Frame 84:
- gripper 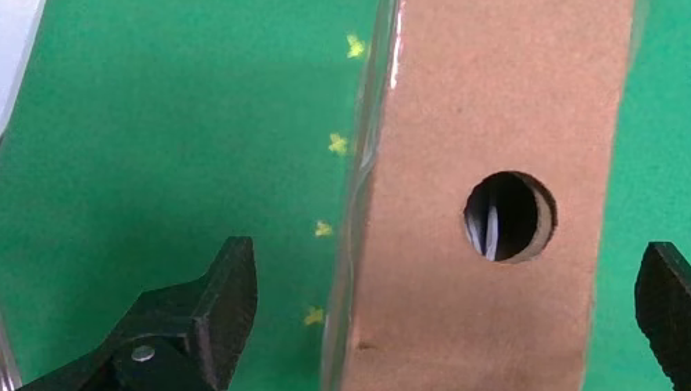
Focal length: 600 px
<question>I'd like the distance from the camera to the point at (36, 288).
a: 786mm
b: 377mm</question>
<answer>b</answer>
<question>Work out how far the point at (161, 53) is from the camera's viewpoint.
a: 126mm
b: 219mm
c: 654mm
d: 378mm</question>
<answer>d</answer>
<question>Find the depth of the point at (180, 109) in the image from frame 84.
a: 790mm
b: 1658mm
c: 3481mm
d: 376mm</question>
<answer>d</answer>
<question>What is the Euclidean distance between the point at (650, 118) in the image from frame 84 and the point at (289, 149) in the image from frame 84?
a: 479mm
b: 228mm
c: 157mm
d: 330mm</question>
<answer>b</answer>
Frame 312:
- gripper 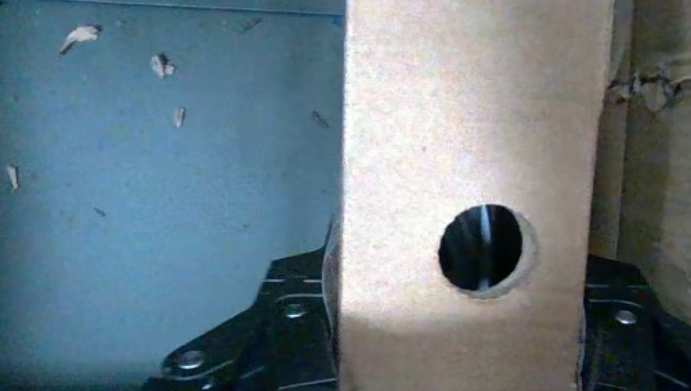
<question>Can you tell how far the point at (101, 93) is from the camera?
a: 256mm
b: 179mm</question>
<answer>a</answer>
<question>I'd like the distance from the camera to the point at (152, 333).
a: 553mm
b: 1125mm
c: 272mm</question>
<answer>c</answer>
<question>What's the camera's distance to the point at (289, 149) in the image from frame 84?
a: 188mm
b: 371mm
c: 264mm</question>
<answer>b</answer>
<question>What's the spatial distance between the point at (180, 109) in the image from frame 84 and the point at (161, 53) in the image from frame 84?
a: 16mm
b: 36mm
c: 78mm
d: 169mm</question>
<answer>b</answer>
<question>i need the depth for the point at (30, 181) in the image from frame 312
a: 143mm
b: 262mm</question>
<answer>b</answer>
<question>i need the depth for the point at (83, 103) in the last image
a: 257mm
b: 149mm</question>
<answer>a</answer>
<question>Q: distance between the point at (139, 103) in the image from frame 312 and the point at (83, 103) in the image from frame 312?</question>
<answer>22mm</answer>
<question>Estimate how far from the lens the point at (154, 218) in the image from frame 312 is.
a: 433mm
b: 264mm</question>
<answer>b</answer>
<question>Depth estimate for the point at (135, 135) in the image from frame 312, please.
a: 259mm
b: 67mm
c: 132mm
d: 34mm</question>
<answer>a</answer>
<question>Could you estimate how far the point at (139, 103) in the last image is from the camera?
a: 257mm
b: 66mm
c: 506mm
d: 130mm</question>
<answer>a</answer>
